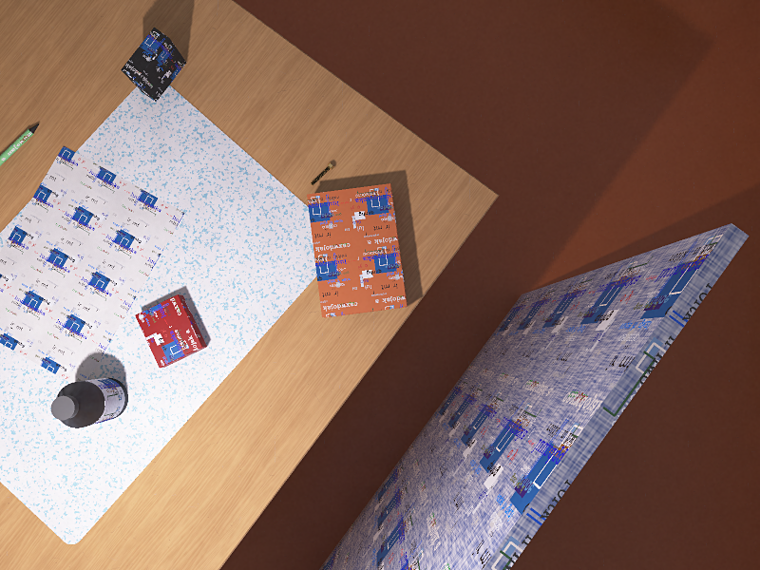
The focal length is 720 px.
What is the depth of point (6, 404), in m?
1.047
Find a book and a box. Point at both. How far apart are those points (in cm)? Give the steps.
Book: at (356, 251), depth ≈ 103.1 cm
Box: at (154, 65), depth ≈ 100.8 cm
Difference across the image ≈ 38.3 cm
Depth difference = 103.1 - 100.8 = 2.3 cm
Total distance = sqrt(difference across the image^2 + depth difference^2) = sqrt(38.3^2 + 2.3^2) = 38.4 cm
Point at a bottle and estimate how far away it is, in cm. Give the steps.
Position in the image: (89, 402)
Opposite edges: (83, 381), (95, 423)
Apparent size = sqrt((95 - 83)^2 + (423 - 381)^2) = 44 px
Real size ≈ 5.7 cm
Depth = focal length * real size / apparent size = 720 * 5.7 / 44 = 93.3 cm
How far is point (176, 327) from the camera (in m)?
1.026
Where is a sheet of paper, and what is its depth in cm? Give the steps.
Position in the image: (78, 264)
Opposite edges: (21, 355), (123, 179)
Apparent size = sqrt((123 - 21)^2 + (355 - 179)^2) = 203 px
Real size ≈ 29.7 cm
Depth = focal length * real size / apparent size = 720 * 29.7 / 203 = 105.3 cm
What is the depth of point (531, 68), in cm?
175.3
